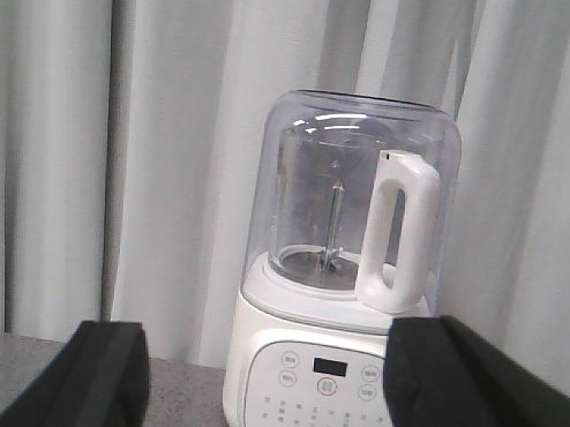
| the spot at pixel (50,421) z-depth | 8.0 centimetres |
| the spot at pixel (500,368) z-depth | 9.0 centimetres |
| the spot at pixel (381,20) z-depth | 64.1 centimetres |
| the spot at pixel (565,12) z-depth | 64.3 centimetres |
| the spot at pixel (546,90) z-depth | 66.0 centimetres |
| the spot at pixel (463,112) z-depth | 65.7 centimetres |
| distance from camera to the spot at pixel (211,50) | 68.0 centimetres |
